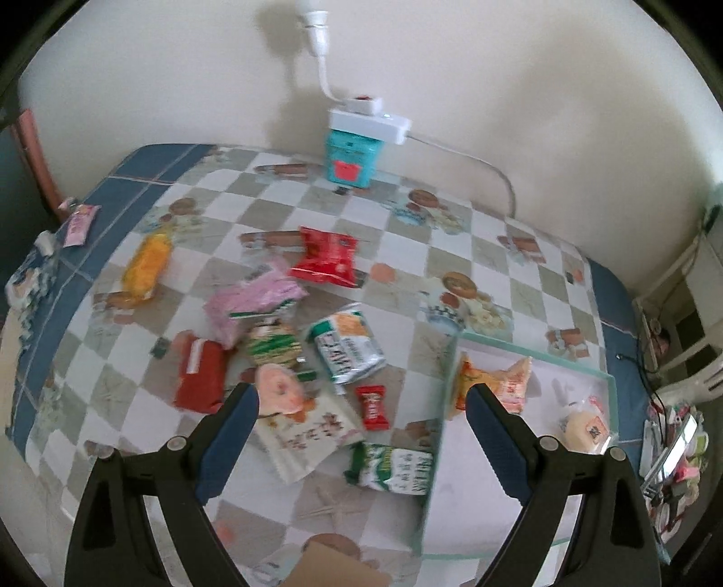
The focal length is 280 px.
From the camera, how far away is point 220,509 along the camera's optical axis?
0.590 feet

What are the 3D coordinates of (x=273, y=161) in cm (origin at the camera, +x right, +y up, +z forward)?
(-15.5, 26.7, 42.9)

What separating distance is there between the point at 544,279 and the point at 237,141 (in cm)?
62.2

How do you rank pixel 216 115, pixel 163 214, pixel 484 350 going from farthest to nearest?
pixel 216 115, pixel 163 214, pixel 484 350

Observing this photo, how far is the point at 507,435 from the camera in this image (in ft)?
0.239

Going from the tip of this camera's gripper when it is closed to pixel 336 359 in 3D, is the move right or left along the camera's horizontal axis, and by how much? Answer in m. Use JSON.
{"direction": "left", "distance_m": 0.021}

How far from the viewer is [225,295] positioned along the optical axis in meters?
0.254

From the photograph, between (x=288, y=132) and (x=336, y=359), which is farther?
(x=288, y=132)

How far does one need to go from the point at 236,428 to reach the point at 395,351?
218 millimetres

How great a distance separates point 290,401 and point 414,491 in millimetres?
131

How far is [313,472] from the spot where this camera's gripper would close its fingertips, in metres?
0.145

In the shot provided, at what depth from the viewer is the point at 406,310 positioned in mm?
313

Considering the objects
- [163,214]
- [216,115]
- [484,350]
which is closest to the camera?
[484,350]

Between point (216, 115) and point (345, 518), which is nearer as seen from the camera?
point (345, 518)

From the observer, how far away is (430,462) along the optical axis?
8.33 inches

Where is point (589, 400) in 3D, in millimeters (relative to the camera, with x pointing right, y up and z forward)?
(281, -110, 240)

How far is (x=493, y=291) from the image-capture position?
1.146ft

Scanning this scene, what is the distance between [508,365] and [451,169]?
0.332m

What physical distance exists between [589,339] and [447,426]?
309 millimetres

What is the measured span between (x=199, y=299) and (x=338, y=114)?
30.9 centimetres

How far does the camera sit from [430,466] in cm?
21.0

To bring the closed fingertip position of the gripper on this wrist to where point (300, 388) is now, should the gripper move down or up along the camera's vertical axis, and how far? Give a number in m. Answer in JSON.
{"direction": "down", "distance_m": 0.035}

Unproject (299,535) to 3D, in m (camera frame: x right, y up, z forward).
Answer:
(-0.054, -0.199, 0.182)

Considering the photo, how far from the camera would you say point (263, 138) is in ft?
1.420

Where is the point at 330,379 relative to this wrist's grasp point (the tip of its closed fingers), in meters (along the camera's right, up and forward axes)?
(-0.029, -0.032, 0.132)

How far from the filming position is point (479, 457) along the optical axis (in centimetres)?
23.6

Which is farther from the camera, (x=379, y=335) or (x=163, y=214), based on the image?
(x=163, y=214)
